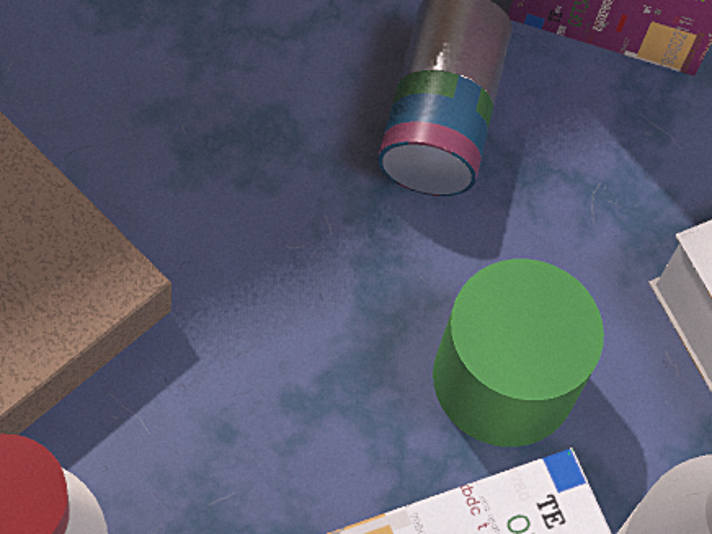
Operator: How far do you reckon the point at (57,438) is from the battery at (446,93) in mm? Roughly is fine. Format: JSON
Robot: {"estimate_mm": 166}
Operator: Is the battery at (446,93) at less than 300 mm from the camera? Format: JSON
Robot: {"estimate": false}
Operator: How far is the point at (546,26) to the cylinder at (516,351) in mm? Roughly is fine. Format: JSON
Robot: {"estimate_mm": 148}
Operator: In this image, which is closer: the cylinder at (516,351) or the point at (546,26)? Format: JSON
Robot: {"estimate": "cylinder at (516,351)"}
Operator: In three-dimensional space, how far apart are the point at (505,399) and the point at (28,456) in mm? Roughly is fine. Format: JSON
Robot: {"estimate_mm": 169}
